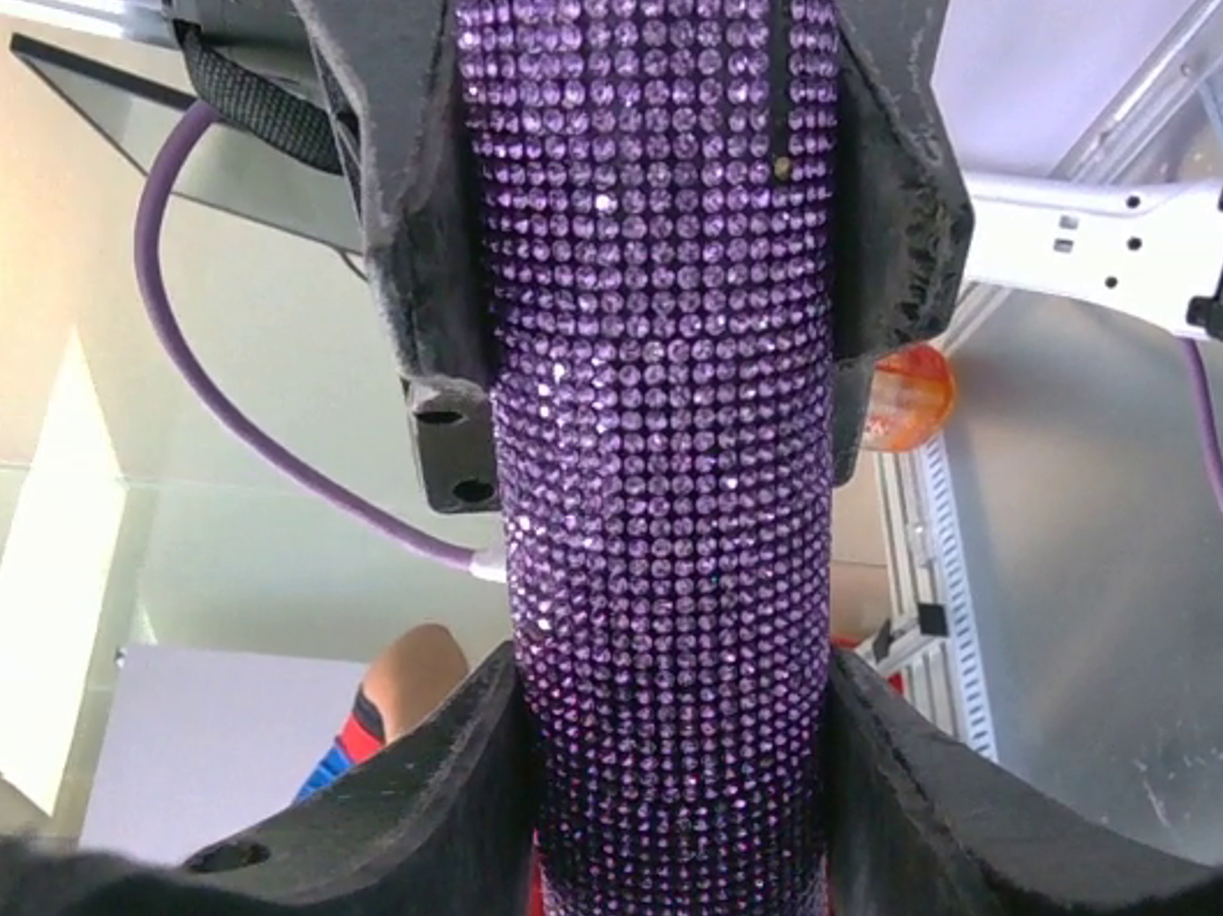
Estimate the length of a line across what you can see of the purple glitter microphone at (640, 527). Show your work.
Physical size ≈ 3.5 cm
Endpoints: (507, 527), (826, 527)
Size in pixels = 826 - 507 = 319 px
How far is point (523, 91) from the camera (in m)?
0.087
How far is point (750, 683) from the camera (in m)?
0.109
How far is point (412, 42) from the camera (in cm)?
9.7
